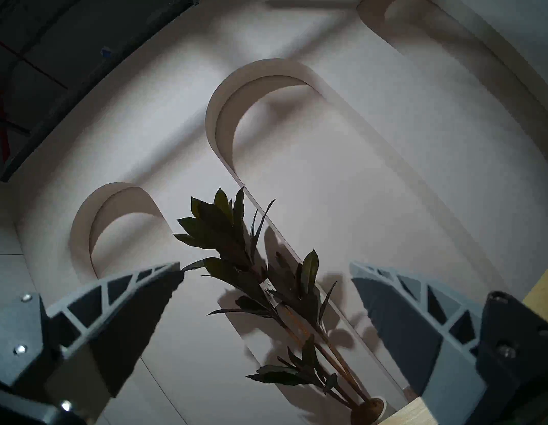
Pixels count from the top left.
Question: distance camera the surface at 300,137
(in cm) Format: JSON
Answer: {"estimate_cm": 160.6}

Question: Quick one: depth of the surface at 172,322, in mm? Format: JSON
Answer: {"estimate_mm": 1590}

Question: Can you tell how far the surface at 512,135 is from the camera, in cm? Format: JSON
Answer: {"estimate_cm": 138.5}

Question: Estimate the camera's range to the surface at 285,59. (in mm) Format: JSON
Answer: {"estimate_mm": 1485}

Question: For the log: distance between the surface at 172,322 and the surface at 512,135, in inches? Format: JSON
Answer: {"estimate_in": 102.1}

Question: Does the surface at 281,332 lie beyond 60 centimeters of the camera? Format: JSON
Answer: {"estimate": true}

